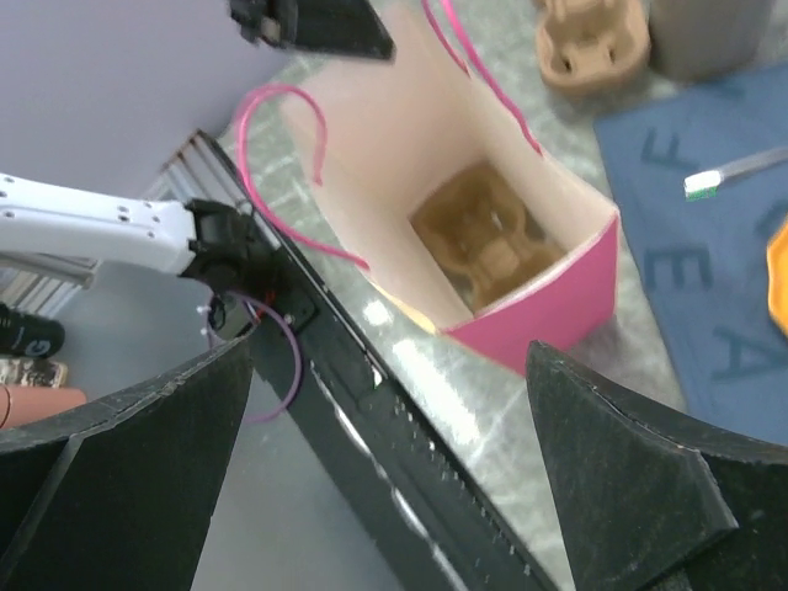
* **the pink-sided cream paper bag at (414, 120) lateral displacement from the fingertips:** right by 1.2 centimetres
